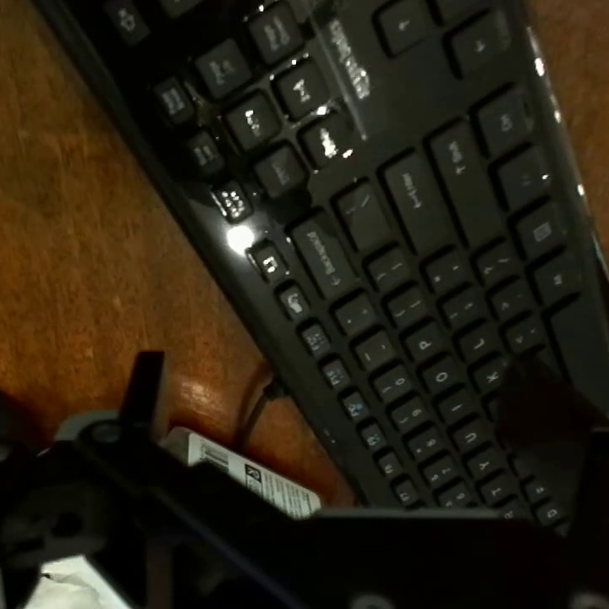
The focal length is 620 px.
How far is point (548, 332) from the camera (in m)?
0.260
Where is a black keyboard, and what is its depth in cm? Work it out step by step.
Location: (342, 125)
Edges: (234, 305), (553, 97)
Apparent size = sqrt((553 - 234)^2 + (305 - 97)^2) = 381 px
Real size ≈ 13.5 cm
Distance = focal length * real size / apparent size = 620 * 13.5 / 381 = 22.0 cm
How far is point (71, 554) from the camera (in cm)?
11.6
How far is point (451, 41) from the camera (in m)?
0.202
